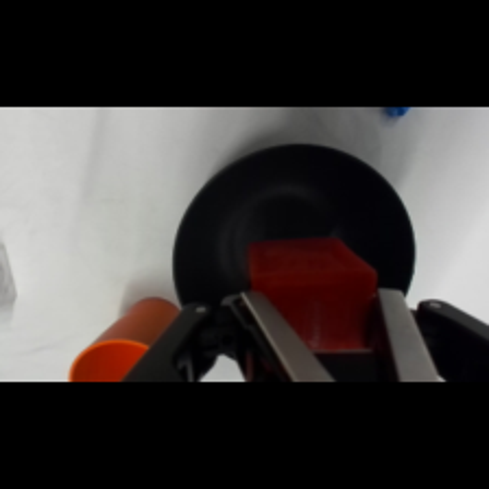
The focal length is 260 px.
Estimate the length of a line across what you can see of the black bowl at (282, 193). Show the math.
Physical size ≈ 15.8 cm
Edge pixels: (180, 230), (407, 214)
Size in the image = √((407 - 180)² + (230 - 214)²) = 228 px
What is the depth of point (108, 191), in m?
0.23
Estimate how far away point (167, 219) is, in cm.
24.2
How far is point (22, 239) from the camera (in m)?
0.24
